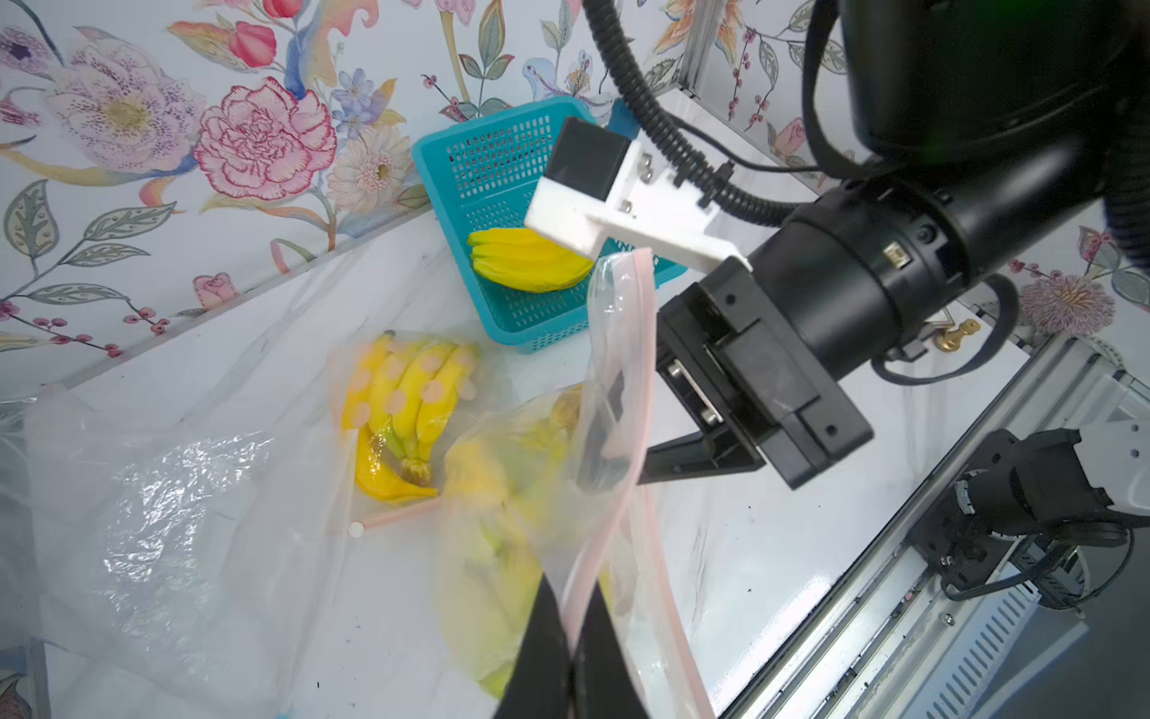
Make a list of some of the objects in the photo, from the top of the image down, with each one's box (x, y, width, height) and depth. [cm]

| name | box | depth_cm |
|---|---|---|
| yellow banana bunch | [341, 332, 53, 97] | 42.0 |
| yellow banana bunch | [355, 428, 83, 75] | 40.4 |

